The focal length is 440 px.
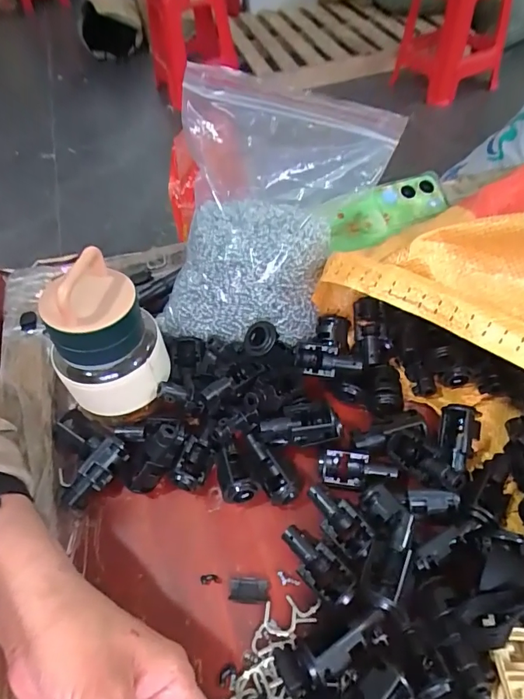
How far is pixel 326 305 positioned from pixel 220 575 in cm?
22.3

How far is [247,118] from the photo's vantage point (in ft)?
1.066

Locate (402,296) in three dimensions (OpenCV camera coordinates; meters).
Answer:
(0.087, -0.033, 0.270)

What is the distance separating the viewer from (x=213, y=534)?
0.983ft

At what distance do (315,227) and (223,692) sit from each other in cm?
30.7

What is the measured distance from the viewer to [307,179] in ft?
1.137

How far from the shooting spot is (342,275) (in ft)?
0.950

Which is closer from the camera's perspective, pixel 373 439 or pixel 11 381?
pixel 373 439

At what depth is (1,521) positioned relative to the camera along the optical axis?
0.237 metres

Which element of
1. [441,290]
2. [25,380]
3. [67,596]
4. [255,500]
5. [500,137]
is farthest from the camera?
[500,137]

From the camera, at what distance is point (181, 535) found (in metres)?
0.300

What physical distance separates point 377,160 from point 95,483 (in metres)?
0.317

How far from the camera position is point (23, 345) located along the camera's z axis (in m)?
0.389

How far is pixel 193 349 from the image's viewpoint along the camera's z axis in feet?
1.215

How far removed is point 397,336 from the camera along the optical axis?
36.1 centimetres

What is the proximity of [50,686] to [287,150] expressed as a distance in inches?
14.29

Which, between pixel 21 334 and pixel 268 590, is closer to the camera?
pixel 268 590

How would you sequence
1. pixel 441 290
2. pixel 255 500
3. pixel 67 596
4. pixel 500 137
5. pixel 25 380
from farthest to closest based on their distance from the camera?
pixel 500 137
pixel 25 380
pixel 255 500
pixel 441 290
pixel 67 596

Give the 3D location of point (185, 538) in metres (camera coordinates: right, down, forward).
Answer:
(-0.052, 0.129, 0.298)

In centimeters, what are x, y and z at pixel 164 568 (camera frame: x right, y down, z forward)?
(-6.3, 14.3, 28.6)

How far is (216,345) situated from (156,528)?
5.41 inches

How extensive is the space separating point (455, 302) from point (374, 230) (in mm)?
177

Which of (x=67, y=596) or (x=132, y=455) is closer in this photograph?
(x=67, y=596)
